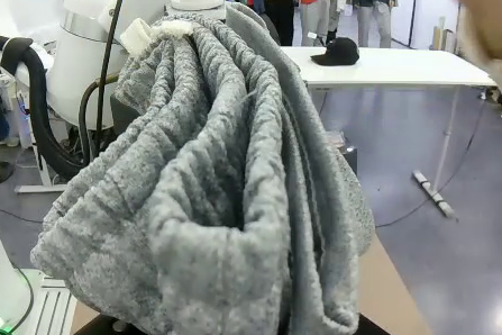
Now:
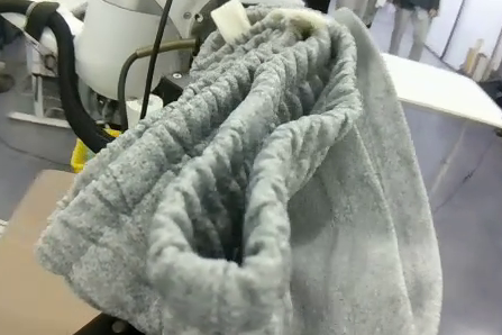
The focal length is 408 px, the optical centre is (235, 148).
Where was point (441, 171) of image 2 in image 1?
[445, 143]
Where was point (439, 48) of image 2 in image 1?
[405, 36]
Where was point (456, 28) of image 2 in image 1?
[415, 13]
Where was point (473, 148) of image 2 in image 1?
[466, 118]
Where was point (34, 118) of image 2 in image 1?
[42, 188]
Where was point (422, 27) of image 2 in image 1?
[385, 19]
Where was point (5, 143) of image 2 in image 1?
[19, 217]
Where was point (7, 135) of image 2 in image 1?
[19, 210]
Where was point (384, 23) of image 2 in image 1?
[349, 24]
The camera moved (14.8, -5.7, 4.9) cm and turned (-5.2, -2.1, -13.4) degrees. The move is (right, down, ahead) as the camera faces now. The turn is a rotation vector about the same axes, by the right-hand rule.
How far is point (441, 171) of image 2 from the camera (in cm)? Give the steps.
Match in image 1: (445, 143)
Lens distortion: too large to triangulate
Depth by eye ≈ 205.9 cm
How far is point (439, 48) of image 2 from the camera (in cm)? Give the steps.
Match in image 1: (405, 36)
Lens distortion: too large to triangulate
Depth by eye ≈ 548.6 cm
